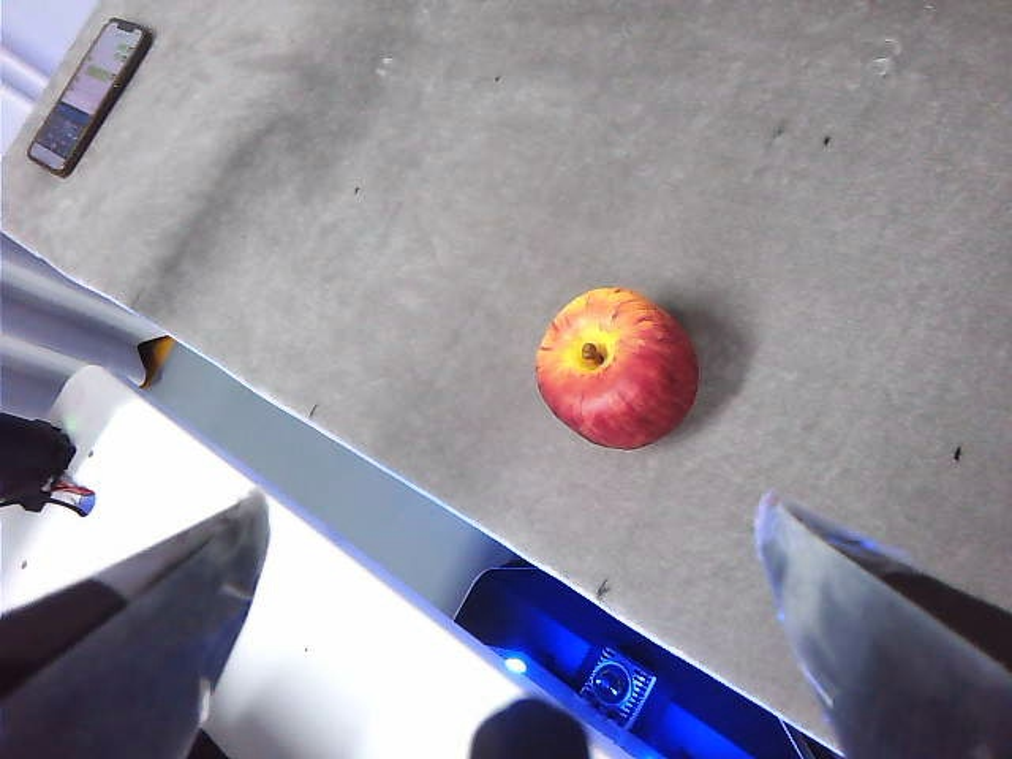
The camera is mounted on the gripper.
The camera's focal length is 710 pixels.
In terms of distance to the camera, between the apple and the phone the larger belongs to the phone.
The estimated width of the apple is 73 millimeters.
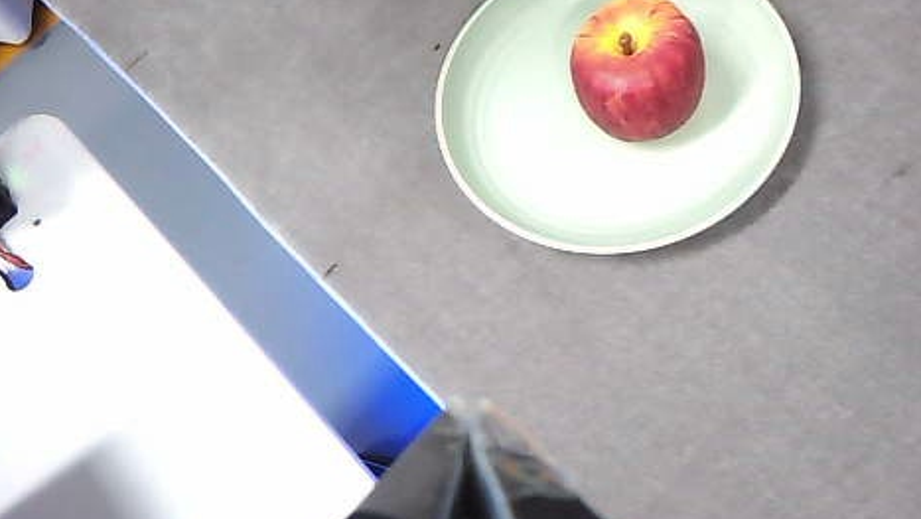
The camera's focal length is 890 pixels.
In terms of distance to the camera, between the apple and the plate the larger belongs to the plate.
